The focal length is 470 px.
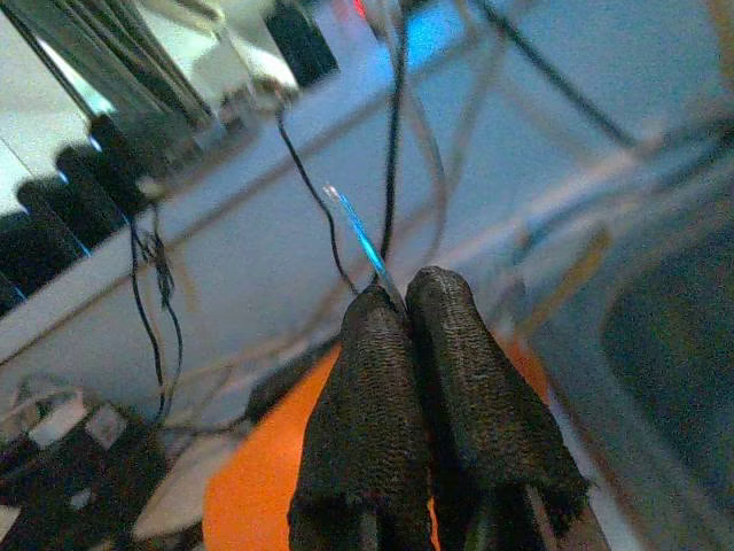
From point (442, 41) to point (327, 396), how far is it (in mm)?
361

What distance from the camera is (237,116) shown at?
0.36 meters

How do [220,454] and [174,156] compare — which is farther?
[220,454]

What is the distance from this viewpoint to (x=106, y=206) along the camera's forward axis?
19.35 inches

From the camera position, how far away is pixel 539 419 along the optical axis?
63 millimetres

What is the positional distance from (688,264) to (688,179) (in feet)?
0.31

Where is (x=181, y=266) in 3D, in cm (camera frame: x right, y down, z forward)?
(-18.9, -1.3, 46.2)

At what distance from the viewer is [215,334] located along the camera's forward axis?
482 mm

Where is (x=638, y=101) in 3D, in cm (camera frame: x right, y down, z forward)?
(22.1, -14.8, 37.8)

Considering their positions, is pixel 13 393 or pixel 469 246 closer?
pixel 469 246

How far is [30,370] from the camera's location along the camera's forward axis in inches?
20.80

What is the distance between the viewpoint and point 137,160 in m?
0.46

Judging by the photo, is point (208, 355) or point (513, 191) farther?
point (208, 355)

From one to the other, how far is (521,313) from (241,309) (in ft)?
0.89

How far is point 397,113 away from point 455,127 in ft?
0.25

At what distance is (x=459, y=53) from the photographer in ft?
1.22

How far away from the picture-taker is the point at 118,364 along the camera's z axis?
1.671 feet
